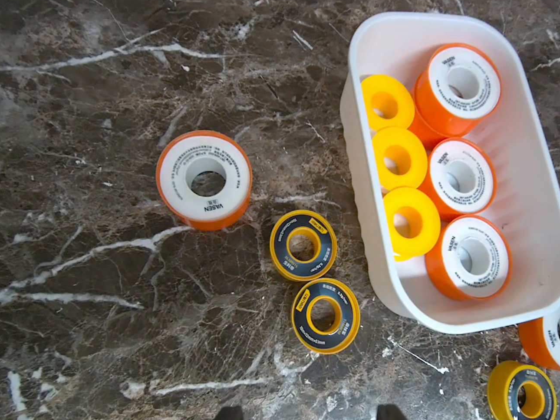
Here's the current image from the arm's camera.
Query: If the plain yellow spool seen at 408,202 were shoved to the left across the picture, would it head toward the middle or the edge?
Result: the middle
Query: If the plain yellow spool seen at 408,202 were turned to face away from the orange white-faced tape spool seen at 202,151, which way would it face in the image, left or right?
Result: right
